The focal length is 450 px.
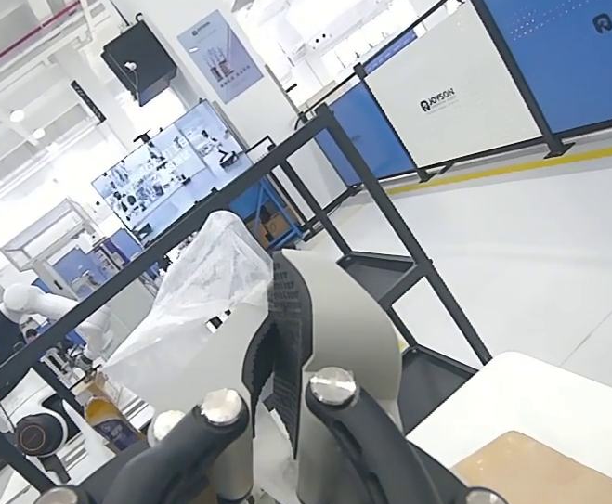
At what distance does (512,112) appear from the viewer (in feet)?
9.234

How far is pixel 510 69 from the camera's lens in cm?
262.5

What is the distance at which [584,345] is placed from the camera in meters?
1.425

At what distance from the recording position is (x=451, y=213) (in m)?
2.971

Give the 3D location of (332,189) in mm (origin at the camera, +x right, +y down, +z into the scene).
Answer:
(217, -523, 4388)

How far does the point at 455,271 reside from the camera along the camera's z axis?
2.300 metres

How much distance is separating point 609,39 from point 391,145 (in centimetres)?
189.8

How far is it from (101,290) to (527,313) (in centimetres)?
154.7

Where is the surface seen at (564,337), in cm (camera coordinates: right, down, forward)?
(84.4, 29.9, 150.1)

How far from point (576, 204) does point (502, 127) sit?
0.955 metres

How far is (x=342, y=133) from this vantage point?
0.819m

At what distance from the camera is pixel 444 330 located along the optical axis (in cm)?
189.5

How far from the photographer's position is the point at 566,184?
2384mm

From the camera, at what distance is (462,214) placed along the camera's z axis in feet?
9.391

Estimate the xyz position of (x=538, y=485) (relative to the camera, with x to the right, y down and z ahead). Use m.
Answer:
(0.184, 0.190, 0.358)
